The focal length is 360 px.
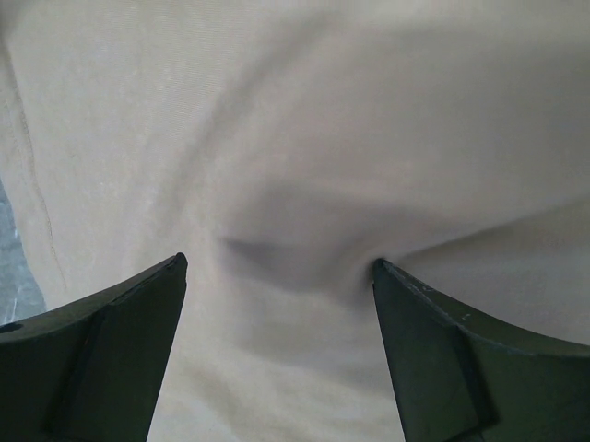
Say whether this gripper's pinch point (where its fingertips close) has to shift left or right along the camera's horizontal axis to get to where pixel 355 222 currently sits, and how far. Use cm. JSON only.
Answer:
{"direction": "right", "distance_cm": 3.1}

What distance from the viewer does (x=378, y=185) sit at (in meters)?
0.140

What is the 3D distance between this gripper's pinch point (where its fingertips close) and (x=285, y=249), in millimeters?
15

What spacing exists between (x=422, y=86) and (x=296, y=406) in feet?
0.550

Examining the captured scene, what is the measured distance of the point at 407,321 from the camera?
0.106 meters

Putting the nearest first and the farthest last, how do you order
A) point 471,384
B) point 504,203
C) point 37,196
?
point 471,384 → point 504,203 → point 37,196

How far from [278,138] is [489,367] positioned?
110mm

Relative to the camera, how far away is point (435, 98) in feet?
0.408

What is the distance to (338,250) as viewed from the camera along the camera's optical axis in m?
0.155

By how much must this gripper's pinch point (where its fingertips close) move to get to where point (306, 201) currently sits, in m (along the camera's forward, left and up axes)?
(0.002, -0.011, 0.027)

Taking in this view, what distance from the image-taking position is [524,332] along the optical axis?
3.01 inches

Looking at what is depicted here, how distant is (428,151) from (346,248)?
5.1 cm

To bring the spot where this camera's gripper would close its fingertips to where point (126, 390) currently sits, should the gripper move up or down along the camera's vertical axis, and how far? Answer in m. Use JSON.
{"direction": "down", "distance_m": 0.028}

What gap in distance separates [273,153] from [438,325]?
0.094 meters

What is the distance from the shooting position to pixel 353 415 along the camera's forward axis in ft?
0.602

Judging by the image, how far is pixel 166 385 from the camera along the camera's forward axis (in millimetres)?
220

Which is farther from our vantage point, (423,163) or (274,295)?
(274,295)

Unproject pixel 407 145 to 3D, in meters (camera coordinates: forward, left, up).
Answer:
(0.132, -0.042, 0.028)

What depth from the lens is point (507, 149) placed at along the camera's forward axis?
12.3 centimetres

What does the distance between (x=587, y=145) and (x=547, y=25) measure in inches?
1.58

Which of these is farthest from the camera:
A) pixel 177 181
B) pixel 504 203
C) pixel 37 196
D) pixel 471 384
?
pixel 37 196

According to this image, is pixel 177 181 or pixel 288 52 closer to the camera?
pixel 288 52

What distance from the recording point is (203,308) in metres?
0.190

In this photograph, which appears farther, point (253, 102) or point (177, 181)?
point (177, 181)

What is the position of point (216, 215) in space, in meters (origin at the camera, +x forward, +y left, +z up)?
(0.168, 0.036, 0.003)

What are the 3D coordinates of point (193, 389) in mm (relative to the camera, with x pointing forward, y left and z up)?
(215, 60, -100)

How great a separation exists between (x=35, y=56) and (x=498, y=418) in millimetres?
221
